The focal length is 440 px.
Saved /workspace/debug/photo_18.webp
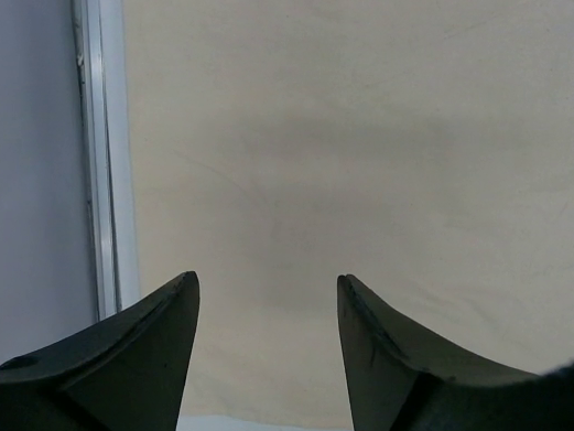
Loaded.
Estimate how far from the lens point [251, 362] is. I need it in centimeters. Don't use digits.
Thirty-four centimetres.
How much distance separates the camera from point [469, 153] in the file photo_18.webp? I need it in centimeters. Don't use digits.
Twenty-nine centimetres.
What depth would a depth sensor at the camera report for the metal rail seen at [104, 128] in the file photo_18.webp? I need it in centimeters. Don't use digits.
Thirty-three centimetres.
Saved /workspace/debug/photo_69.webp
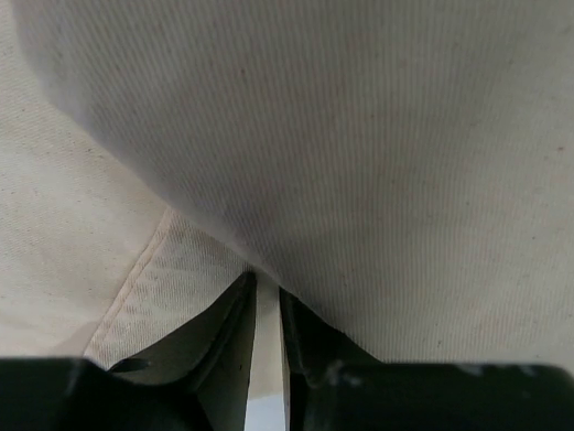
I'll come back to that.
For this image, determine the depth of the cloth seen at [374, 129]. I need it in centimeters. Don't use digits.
Twelve centimetres.
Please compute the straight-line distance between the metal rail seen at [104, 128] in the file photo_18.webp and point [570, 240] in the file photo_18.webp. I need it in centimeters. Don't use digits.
Thirty-five centimetres.
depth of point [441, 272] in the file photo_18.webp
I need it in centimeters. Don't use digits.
Thirty-one centimetres.
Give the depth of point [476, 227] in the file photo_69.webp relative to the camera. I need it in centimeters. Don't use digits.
Fourteen centimetres.
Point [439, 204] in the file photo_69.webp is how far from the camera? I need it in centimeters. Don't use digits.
Thirteen centimetres.
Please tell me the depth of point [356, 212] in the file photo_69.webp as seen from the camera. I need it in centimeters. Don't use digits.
Thirteen centimetres.
